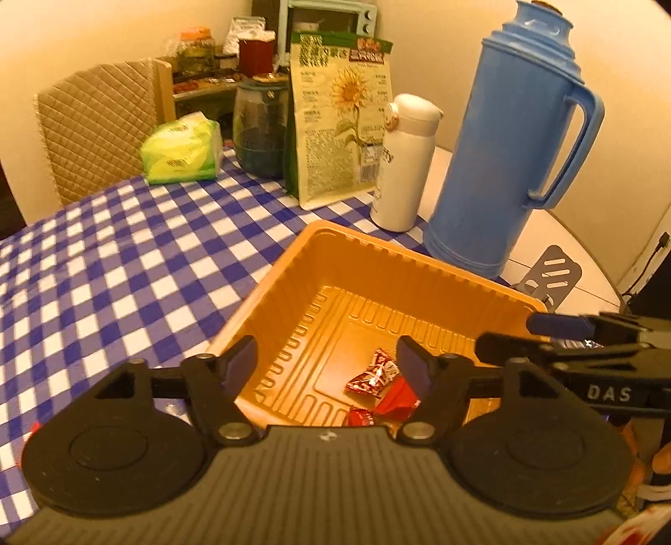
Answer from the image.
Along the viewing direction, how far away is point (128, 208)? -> 438 mm
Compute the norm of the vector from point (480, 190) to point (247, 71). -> 954 mm
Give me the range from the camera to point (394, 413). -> 240 mm
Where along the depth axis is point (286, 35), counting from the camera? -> 911 mm
